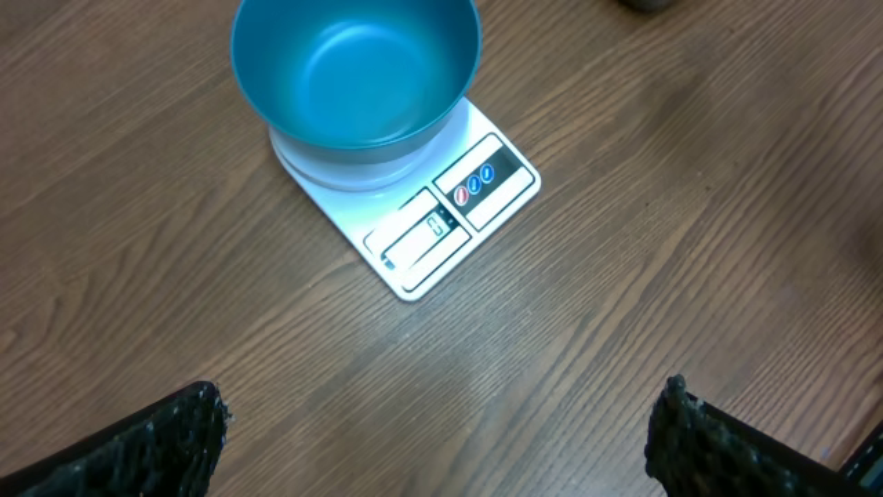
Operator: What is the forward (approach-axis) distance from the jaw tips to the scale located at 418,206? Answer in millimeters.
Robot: 263 mm
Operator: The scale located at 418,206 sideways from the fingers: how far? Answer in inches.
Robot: left by 0.8 in
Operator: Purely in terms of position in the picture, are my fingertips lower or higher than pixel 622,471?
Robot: higher
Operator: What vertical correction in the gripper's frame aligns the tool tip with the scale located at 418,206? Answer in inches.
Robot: down by 2.1 in
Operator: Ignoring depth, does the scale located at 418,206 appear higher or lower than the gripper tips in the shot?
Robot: higher
